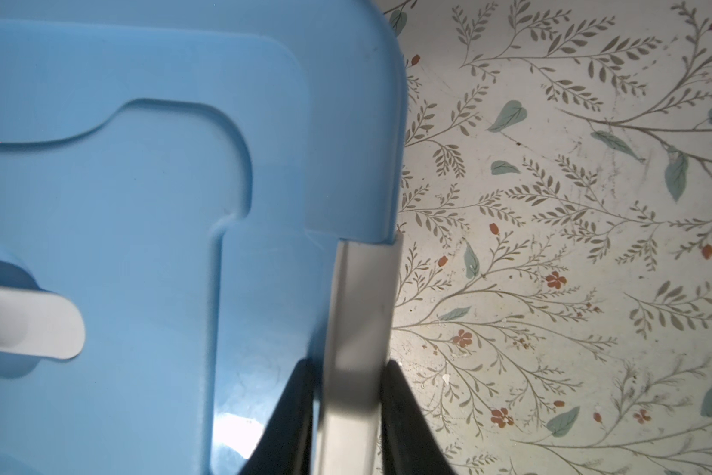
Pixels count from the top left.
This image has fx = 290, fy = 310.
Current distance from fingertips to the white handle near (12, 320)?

My estimate: 12.7 centimeters.

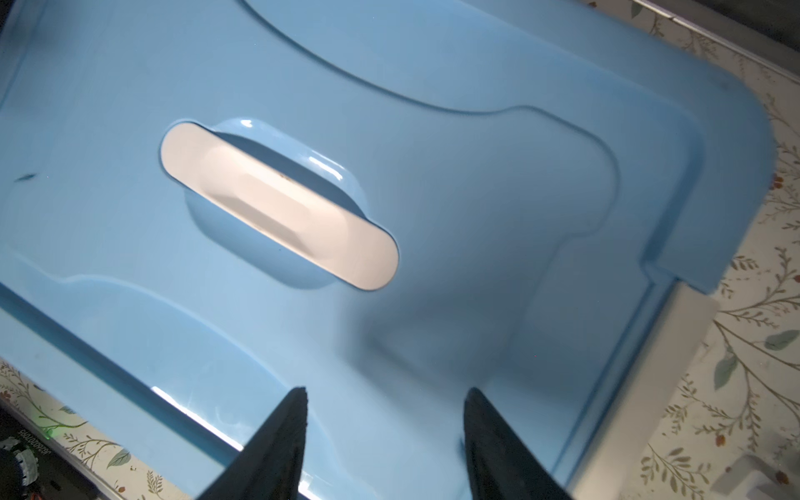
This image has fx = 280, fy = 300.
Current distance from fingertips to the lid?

My estimate: 10.1 centimeters.

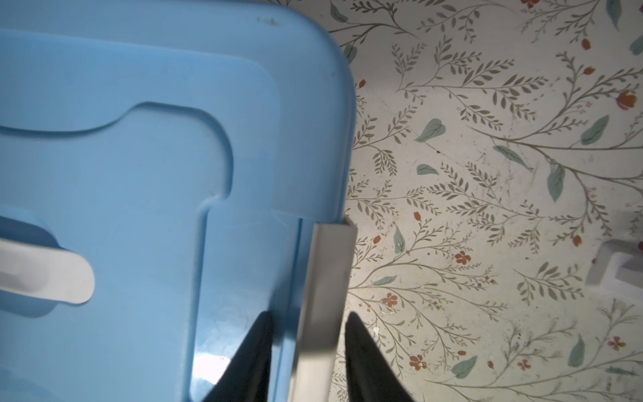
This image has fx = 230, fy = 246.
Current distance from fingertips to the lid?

My estimate: 9.7 centimeters.

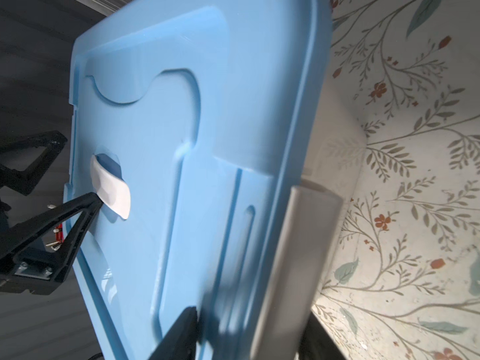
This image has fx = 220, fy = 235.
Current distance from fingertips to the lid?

My estimate: 9.8 centimeters.

